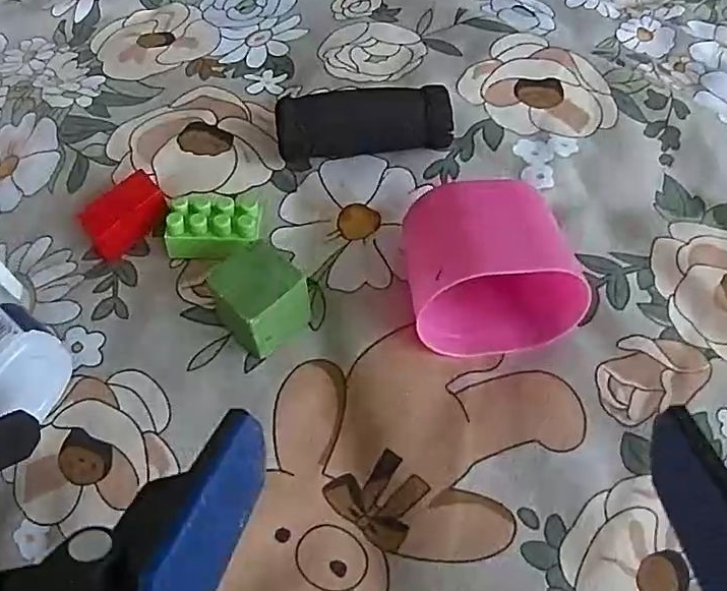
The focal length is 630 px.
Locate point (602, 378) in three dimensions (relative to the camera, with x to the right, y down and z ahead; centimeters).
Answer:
(9.5, 3.4, 23.7)

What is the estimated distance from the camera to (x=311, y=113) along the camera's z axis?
0.951 feet

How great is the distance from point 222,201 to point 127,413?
0.104 meters

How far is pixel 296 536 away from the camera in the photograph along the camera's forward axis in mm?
207

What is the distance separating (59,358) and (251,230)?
10.1 cm

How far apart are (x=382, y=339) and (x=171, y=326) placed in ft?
0.298

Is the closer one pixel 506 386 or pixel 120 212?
pixel 506 386

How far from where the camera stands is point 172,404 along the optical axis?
23.3cm

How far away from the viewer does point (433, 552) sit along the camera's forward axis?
0.201 metres

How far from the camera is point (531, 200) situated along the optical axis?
0.243 m

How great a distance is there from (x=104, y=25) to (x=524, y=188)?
31.8 cm

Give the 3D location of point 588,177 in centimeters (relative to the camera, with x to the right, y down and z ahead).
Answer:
(11.7, -6.2, 30.8)

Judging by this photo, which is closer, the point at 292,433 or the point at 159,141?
the point at 292,433

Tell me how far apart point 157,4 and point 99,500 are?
34.1 cm

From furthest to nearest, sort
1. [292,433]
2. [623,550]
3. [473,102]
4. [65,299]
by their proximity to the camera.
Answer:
[473,102] > [65,299] > [292,433] > [623,550]

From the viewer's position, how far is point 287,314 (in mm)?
247

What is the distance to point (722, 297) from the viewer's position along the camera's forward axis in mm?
259

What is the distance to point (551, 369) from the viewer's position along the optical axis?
0.791 ft

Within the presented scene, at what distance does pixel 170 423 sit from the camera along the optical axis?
0.745ft

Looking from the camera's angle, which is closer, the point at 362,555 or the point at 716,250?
the point at 362,555

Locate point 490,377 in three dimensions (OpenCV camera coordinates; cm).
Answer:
(4.9, 3.3, 24.1)

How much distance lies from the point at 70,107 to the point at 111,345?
0.169 metres

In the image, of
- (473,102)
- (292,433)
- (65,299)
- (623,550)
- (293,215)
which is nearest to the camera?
(623,550)
